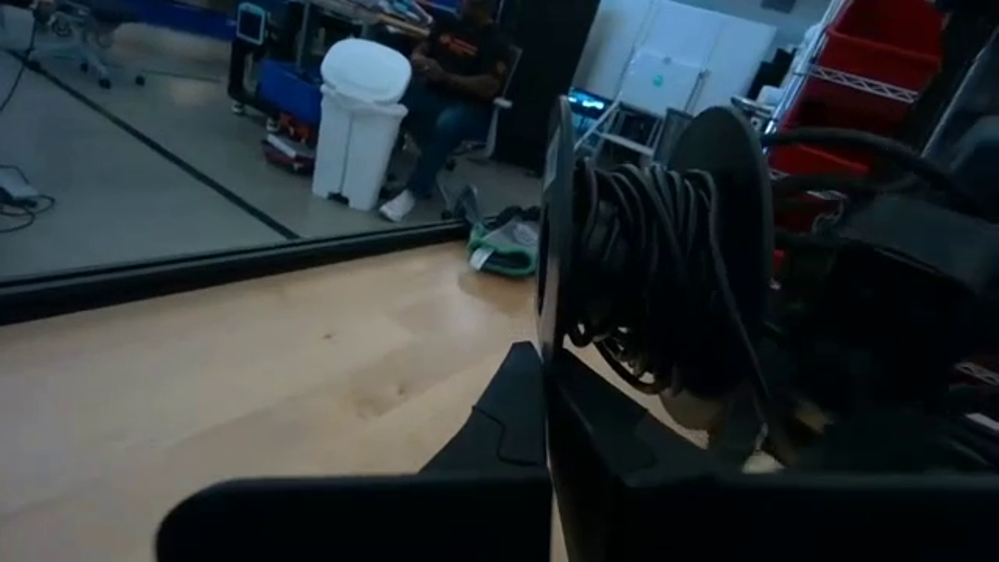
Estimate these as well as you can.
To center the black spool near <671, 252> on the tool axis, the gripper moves 2.7 cm right and 2.5 cm up.
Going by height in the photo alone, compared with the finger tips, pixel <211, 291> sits higher.
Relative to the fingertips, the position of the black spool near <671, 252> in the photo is higher.
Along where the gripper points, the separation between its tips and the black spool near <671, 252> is 0.9 cm.
